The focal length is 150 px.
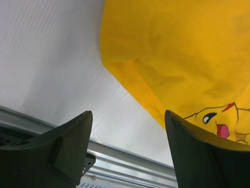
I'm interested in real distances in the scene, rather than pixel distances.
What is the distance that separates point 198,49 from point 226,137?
219 millimetres

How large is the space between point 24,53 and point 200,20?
209 millimetres

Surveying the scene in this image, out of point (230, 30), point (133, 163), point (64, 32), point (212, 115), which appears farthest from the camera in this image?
point (133, 163)

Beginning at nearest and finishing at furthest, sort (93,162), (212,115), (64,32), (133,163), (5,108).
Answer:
(64,32)
(5,108)
(212,115)
(93,162)
(133,163)

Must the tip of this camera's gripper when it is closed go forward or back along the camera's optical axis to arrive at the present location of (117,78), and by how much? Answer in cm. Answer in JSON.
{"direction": "forward", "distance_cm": 5.8}

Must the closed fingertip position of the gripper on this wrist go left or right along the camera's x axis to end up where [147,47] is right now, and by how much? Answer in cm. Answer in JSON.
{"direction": "right", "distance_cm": 2.4}

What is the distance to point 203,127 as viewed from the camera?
0.290 metres

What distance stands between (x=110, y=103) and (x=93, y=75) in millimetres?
52

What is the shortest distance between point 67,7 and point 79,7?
0.012 metres

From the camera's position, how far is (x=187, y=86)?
23.2 cm

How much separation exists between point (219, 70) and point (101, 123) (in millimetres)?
200

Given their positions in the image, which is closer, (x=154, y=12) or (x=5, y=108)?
(x=154, y=12)

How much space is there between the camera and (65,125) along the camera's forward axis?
102 millimetres

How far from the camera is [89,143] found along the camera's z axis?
0.279 meters

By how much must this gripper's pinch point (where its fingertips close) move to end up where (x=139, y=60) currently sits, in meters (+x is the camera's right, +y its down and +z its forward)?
(0.015, -0.062, 0.049)

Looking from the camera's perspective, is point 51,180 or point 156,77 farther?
point 156,77

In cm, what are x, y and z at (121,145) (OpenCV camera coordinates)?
(-1.1, 9.7, 29.2)

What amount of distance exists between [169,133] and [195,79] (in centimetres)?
12.7

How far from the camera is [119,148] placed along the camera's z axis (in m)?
0.299

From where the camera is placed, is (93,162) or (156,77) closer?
(156,77)

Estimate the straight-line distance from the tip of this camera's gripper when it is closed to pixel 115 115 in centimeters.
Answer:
10.1

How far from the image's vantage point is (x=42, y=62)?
0.182 m

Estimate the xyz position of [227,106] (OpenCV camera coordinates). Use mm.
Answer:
(179, 22, 268)

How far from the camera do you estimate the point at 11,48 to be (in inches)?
6.65

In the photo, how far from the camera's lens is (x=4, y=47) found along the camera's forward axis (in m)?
0.167

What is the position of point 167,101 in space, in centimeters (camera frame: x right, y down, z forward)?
(6.4, 1.2, 24.3)

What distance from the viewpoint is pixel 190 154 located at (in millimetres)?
86
